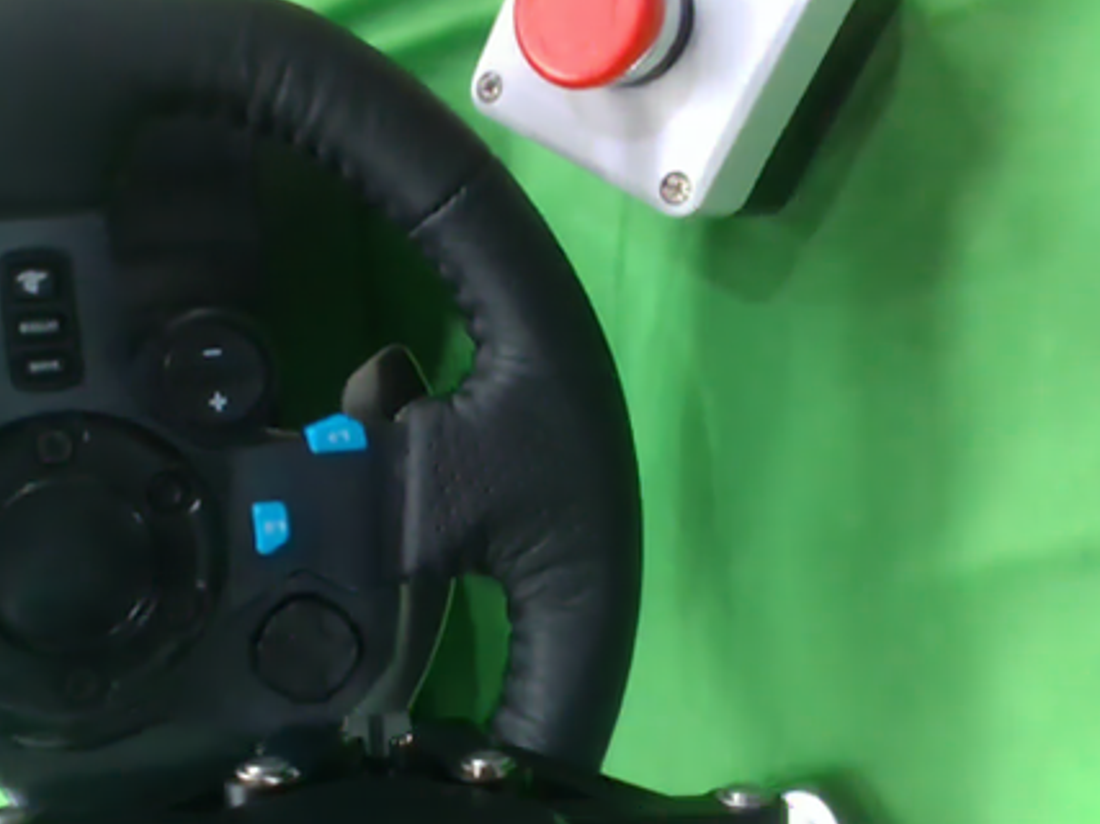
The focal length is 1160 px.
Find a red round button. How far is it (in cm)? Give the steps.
Position in the image: (586, 3)
Opposite edges: (516, 27), (663, 27)
Span in pixels = 663 − 516 = 147 px
Actual span ≈ 3.2 cm
Depth = focal length × actual span ÷ span in pixels = 1160 × 3.2 ÷ 147 = 25.3 cm
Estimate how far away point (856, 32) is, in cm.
30.2
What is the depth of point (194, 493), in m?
0.271
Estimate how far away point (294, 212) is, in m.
0.343
